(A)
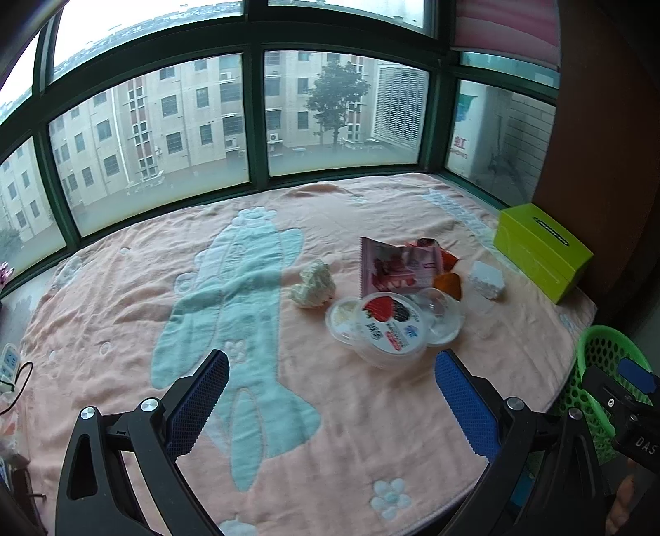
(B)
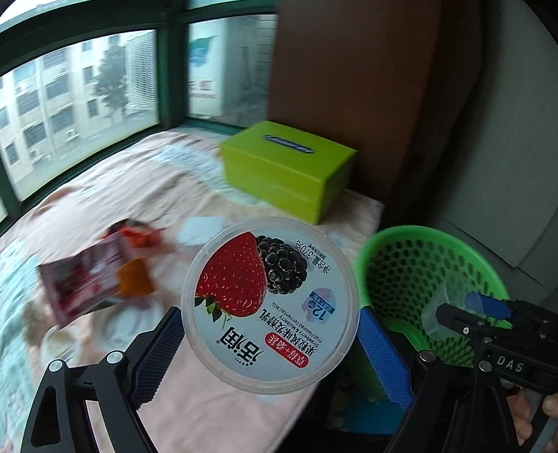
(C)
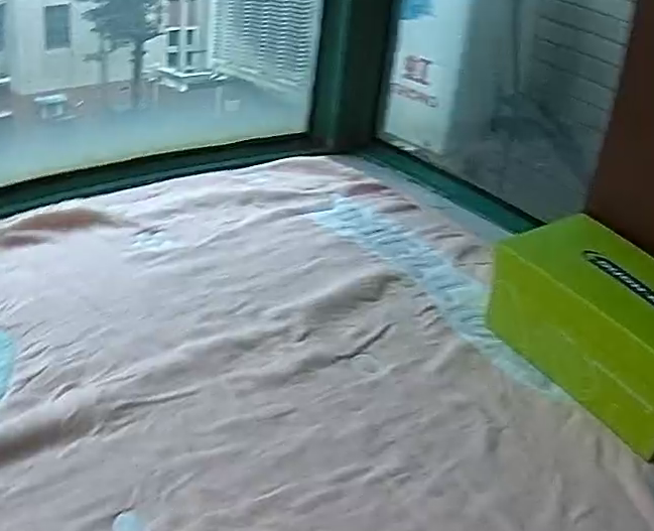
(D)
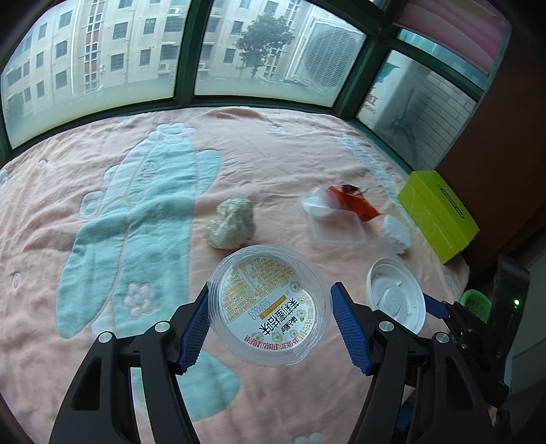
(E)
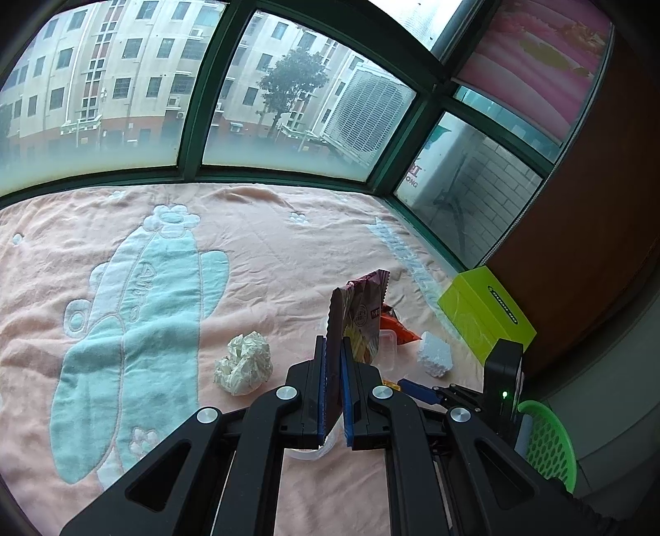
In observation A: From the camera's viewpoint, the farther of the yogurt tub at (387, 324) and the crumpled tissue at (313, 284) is the crumpled tissue.
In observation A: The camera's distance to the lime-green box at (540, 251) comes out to 35 cm.
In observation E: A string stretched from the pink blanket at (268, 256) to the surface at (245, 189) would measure 19 cm.
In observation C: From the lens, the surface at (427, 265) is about 66 cm away.
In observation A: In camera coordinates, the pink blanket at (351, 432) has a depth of 22 cm.
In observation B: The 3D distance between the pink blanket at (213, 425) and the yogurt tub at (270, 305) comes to 16 cm.
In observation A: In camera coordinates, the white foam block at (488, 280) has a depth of 35 cm.
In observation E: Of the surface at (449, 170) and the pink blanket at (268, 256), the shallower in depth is the pink blanket at (268, 256).
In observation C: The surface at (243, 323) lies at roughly 51 cm from the camera.
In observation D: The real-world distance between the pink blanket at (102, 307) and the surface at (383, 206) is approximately 50 cm.
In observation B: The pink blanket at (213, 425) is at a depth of 15 cm.
